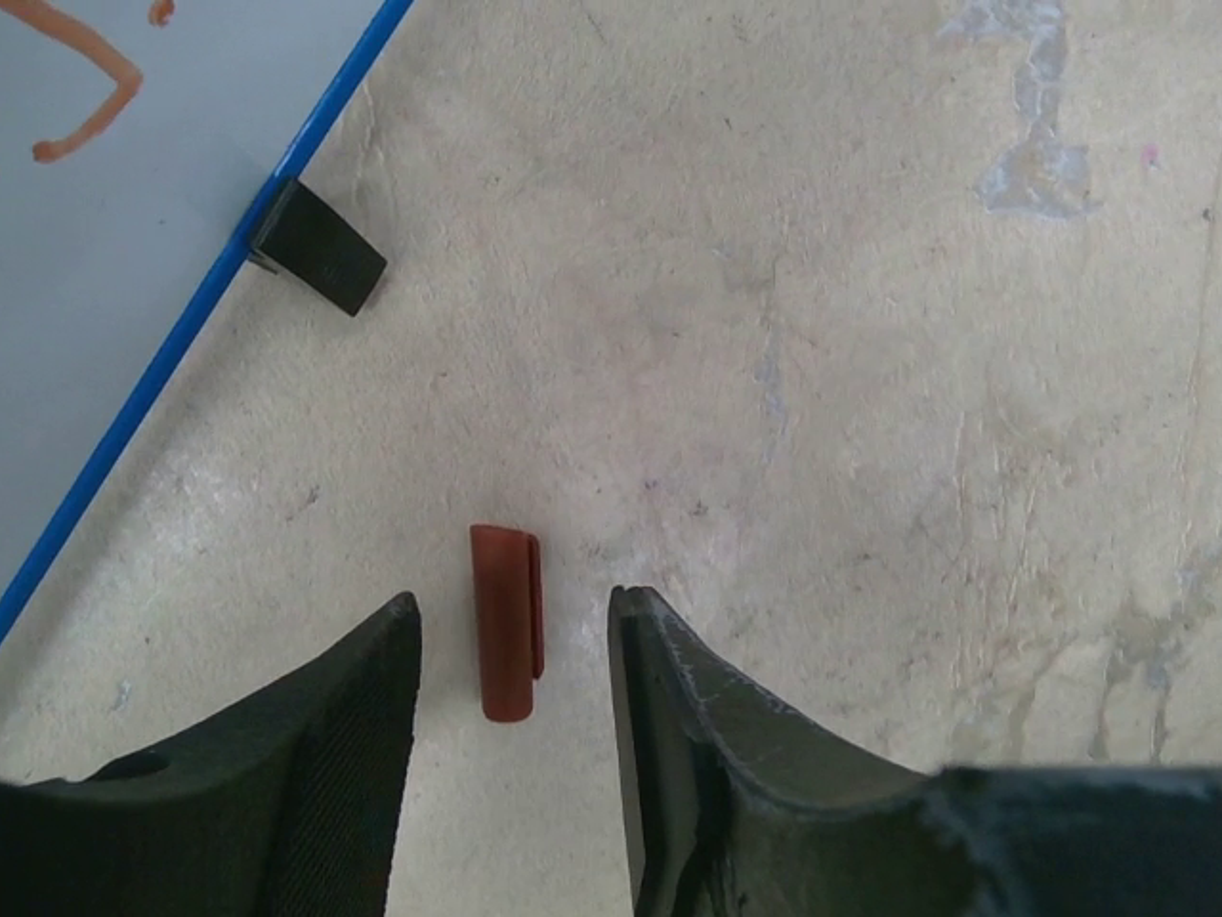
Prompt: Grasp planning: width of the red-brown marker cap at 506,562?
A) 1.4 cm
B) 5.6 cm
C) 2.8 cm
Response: A)

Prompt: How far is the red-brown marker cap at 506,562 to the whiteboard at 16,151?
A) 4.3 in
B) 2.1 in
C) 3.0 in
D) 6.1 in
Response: A)

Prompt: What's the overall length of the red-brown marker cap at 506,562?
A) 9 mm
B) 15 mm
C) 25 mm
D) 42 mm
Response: D)

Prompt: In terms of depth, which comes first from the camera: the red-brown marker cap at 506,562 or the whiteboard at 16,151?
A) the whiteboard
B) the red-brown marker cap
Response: A)

